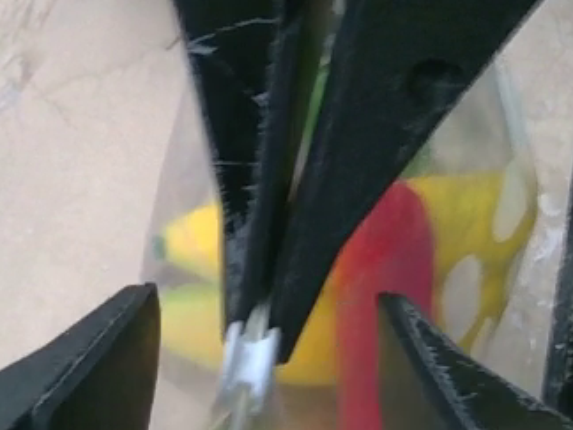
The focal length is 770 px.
Input: Say the depth of the point at (352, 27).
Output: 97 mm
Input: Say the depth of the point at (368, 264).
Output: 202 mm
Input: Say the depth of the point at (285, 131).
Output: 119 mm
Input: Say the depth of the point at (460, 409).
Output: 88 mm
Input: Say the depth of the point at (112, 76).
Output: 492 mm
Input: Say the depth of the point at (416, 114).
Output: 106 mm
